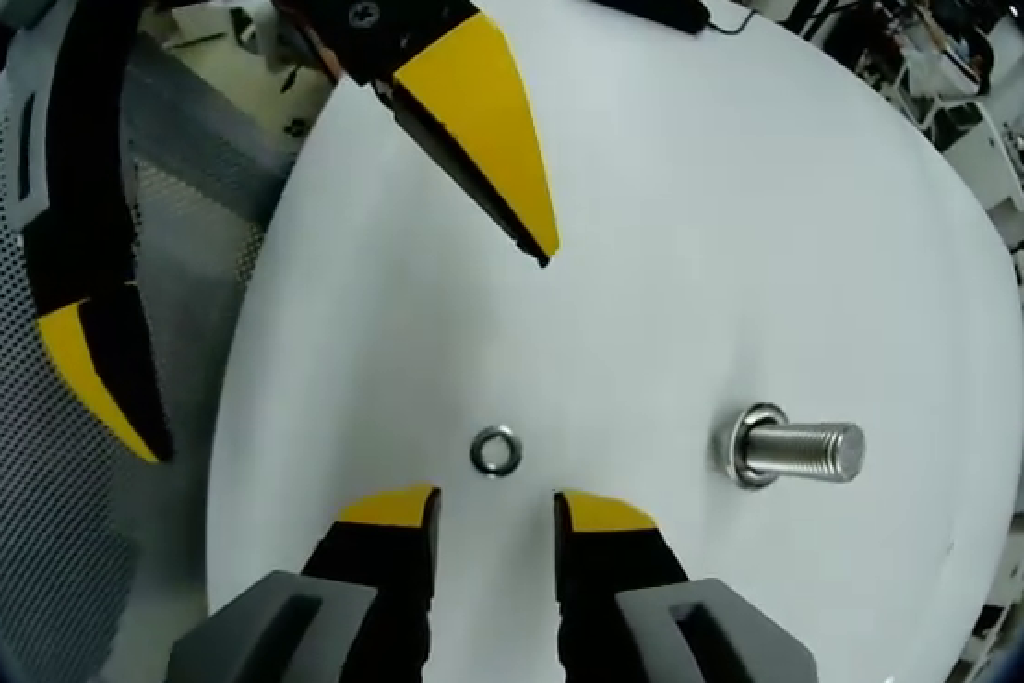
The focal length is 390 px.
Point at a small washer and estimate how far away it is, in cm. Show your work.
Location: (497, 432)
Edges: (471, 451), (521, 451)
Span in the image = 521 - 471 = 50 px
True span ≈ 1.8 cm
Distance from the camera = focal length * true span / span in the image = 390 * 1.8 / 50 = 14.0 cm
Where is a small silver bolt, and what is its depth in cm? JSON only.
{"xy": [768, 447], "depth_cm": 10.8}
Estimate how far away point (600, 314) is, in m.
0.151
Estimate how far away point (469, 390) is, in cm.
14.6
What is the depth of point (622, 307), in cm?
15.2
